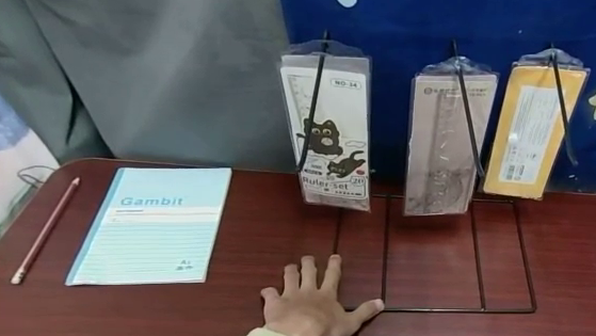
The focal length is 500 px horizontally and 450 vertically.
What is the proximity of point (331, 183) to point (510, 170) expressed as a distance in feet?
0.734

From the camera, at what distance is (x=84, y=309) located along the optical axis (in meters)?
0.632

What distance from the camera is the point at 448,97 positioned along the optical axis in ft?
1.642

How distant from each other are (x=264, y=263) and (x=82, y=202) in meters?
0.261

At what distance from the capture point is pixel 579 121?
0.590 meters

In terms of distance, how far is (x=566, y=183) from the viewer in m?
0.701

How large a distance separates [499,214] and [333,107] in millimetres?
311

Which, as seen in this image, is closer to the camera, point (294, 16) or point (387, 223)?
point (294, 16)

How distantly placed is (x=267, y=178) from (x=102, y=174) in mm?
210

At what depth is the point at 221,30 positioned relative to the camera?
607mm

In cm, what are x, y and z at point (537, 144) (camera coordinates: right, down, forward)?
(28.0, -3.8, 56.6)

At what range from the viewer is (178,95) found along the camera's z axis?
0.697 m

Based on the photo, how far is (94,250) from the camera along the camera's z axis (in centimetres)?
69.0

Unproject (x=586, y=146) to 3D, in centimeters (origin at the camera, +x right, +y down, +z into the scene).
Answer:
(38.1, -4.0, 61.8)

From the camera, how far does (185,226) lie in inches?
27.66

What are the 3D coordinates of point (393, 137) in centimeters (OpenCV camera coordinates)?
(11.8, -4.5, 64.9)

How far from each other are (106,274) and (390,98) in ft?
1.286

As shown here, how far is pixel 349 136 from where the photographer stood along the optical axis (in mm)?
558

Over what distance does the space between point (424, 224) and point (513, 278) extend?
15.0 centimetres
